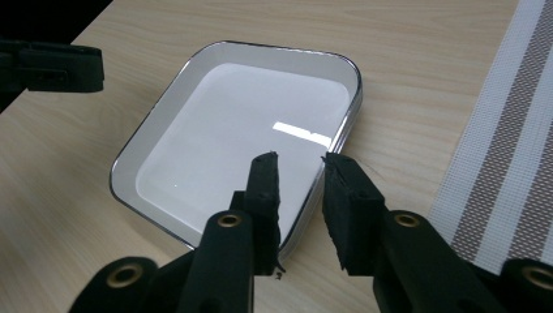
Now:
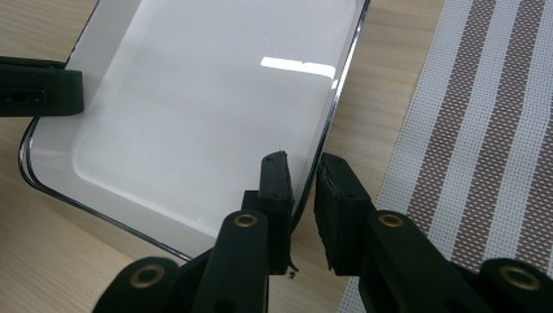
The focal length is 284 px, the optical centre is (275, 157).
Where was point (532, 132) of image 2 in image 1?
out of view
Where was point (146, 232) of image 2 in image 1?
hidden
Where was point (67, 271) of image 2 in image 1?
hidden
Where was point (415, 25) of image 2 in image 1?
[459, 90]
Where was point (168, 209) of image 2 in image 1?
hidden
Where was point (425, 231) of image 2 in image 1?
hidden
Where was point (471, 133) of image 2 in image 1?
[513, 192]
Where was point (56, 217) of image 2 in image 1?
[141, 230]
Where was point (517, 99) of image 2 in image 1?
out of view
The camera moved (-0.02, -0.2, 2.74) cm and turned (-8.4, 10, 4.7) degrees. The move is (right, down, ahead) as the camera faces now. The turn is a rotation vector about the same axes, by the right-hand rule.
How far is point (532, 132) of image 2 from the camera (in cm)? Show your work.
Match in image 1: out of view, so can't triangulate
Depth ≈ 13.4 cm
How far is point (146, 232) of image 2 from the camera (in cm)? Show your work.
Match in image 1: hidden, so can't triangulate
Depth ≈ 12.4 cm
